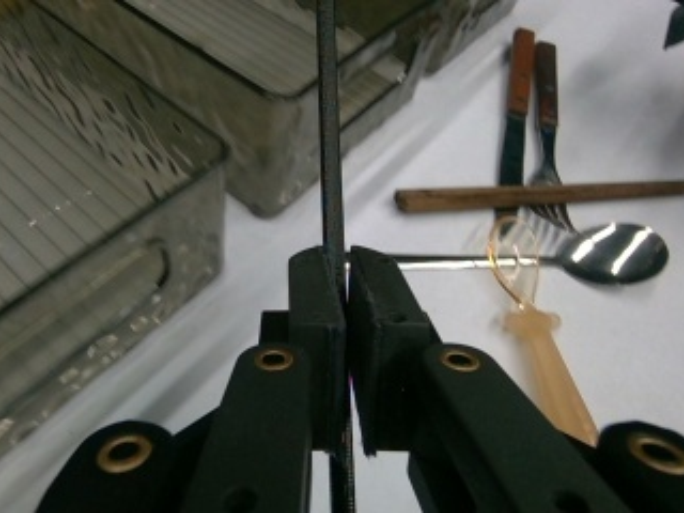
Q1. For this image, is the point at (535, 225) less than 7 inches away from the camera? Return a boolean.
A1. False

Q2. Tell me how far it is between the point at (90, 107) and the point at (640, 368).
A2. 11.3 inches.

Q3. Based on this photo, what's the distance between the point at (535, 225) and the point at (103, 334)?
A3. 8.9 inches.

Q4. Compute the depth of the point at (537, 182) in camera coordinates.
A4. 11.3 inches.

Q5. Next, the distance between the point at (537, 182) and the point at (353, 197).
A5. 4.5 inches.

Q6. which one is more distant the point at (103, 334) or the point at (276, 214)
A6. The point at (276, 214).

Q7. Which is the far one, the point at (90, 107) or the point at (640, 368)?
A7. The point at (640, 368).

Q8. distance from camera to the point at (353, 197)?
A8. 10.0 inches.

